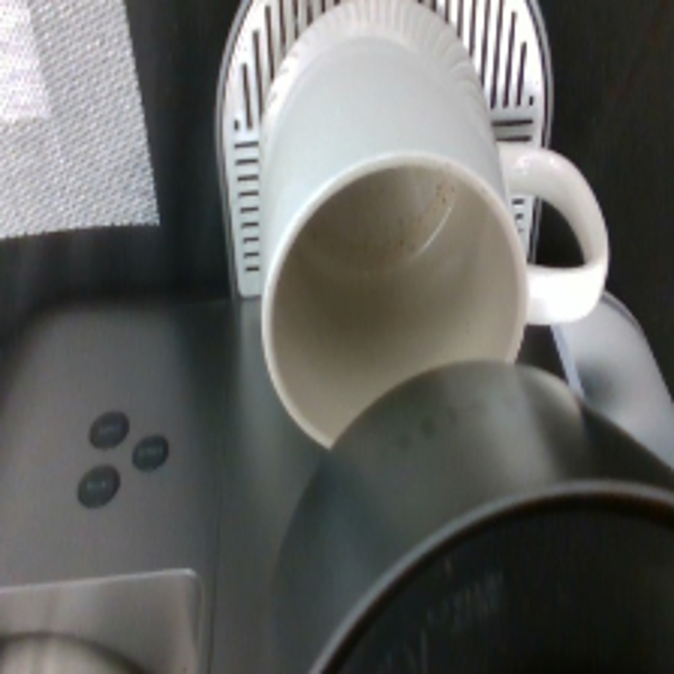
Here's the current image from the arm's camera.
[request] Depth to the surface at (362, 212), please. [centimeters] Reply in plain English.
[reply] The distance from the camera to the surface at (362, 212) is 34.1 centimeters.
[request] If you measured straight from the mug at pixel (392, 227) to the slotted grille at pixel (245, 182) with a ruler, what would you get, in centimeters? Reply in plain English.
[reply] From the mug at pixel (392, 227) to the slotted grille at pixel (245, 182) it is 6.9 centimeters.
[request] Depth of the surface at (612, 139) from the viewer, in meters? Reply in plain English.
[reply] The range from the camera to the surface at (612, 139) is 0.363 meters.
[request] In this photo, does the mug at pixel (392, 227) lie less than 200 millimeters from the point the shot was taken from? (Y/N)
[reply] N
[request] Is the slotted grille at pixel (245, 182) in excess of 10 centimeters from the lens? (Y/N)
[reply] Y
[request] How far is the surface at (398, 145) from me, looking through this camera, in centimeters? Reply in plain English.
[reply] The surface at (398, 145) appears at a camera distance of 23.8 centimeters.
